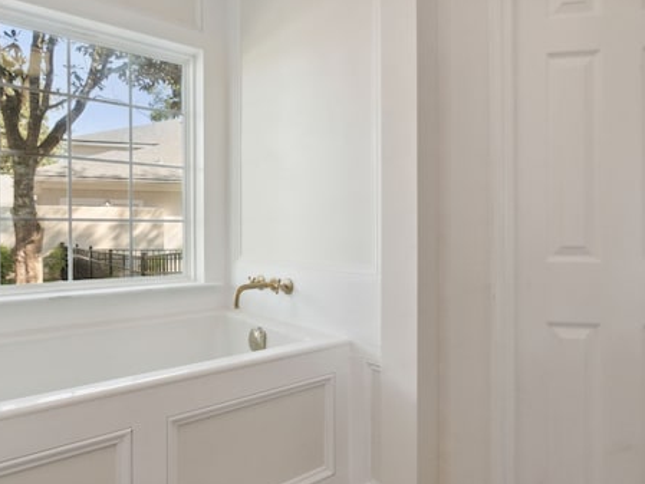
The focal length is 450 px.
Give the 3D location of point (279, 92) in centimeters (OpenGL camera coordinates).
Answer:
(-22, 74, -220)

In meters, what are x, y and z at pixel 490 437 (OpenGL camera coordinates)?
(0.51, -0.61, -1.44)

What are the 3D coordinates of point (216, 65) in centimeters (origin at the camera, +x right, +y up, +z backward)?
(-62, 101, -252)

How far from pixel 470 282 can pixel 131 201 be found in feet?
5.78

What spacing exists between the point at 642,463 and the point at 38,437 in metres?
1.63

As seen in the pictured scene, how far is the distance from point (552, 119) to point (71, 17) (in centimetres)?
206

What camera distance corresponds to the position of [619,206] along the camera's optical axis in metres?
1.35

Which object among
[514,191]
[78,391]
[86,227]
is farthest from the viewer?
[86,227]

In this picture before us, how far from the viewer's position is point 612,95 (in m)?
1.35

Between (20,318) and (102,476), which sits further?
(20,318)

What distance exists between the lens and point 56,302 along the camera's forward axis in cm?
193

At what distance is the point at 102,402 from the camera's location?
1.15 meters

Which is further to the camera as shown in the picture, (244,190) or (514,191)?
(244,190)

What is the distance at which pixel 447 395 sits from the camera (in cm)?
149

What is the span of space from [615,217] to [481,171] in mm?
377

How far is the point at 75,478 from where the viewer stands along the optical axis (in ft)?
3.63

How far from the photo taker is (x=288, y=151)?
2.15 m

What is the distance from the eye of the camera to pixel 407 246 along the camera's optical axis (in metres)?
1.44

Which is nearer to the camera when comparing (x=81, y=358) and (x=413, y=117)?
(x=413, y=117)

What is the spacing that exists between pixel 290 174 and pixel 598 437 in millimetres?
1513

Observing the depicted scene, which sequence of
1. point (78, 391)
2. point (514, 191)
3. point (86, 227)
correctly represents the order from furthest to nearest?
point (86, 227)
point (514, 191)
point (78, 391)

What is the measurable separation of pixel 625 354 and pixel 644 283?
0.21m

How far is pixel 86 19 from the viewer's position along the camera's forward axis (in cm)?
202
